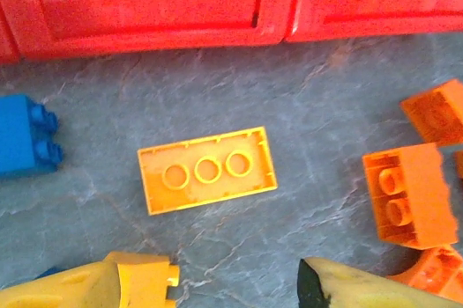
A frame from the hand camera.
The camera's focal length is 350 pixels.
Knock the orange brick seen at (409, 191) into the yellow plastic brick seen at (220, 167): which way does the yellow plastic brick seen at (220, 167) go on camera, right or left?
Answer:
left
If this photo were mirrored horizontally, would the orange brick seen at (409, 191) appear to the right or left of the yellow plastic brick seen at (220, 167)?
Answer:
left
